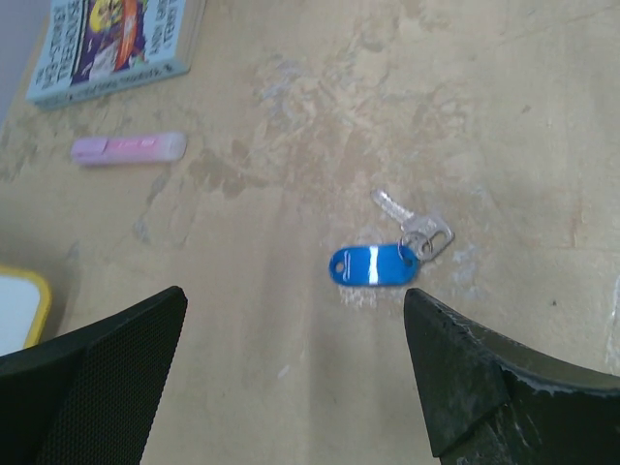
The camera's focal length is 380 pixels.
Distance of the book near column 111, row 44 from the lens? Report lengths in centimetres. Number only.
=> 35.8
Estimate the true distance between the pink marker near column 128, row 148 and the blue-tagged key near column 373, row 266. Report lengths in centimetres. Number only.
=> 22.4
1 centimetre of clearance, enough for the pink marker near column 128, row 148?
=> No
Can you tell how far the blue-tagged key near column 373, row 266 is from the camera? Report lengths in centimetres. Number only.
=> 20.4
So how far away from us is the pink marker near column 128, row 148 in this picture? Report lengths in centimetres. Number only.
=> 30.1
